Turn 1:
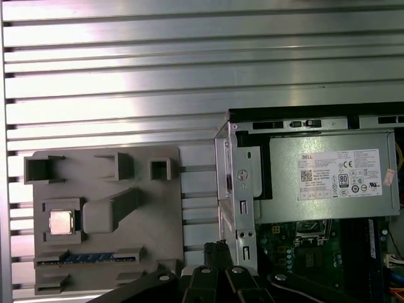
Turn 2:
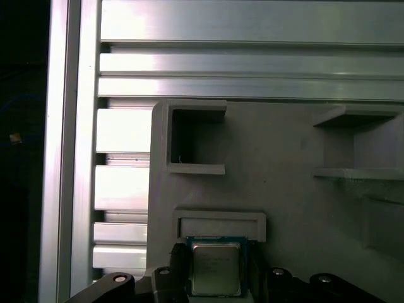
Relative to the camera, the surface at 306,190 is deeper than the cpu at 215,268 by 22mm.
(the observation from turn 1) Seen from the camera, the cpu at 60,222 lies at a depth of 354mm.
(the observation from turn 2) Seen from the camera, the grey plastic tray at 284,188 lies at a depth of 165mm.
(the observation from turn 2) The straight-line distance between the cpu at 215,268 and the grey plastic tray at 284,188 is 67mm.
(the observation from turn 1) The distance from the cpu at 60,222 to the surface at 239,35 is 387mm.
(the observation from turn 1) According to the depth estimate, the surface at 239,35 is 390mm from the camera.
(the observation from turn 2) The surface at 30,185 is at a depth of 1040mm.
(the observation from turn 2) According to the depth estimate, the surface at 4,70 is 1045mm from the camera.
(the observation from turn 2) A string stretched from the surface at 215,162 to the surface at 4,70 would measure 1271mm.
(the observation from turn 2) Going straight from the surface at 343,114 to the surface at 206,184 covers 90mm.
